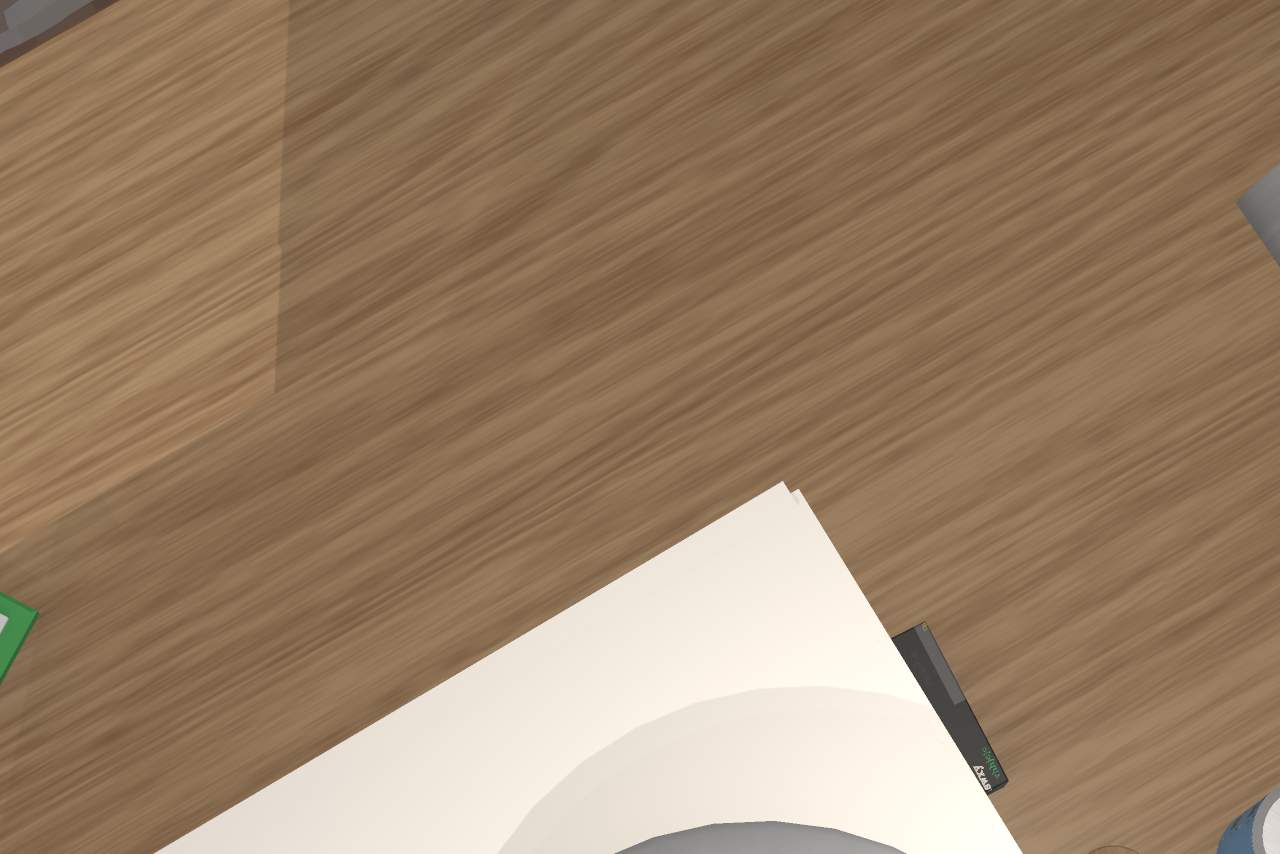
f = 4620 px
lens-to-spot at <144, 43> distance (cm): 223
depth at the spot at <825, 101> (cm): 222
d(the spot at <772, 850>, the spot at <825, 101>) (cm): 66
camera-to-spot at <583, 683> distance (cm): 166
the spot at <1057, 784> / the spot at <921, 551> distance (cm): 13
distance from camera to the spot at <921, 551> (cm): 218
